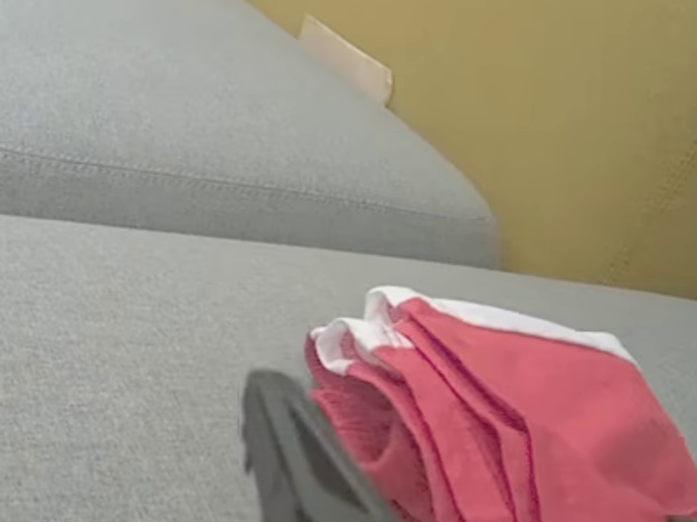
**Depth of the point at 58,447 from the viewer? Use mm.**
251 mm

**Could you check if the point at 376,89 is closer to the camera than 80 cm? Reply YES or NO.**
NO

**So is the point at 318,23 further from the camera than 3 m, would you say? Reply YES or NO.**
NO

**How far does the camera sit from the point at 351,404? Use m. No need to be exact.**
0.28 m

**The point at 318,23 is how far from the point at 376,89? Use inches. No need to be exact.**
7 in

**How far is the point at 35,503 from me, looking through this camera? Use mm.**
227 mm

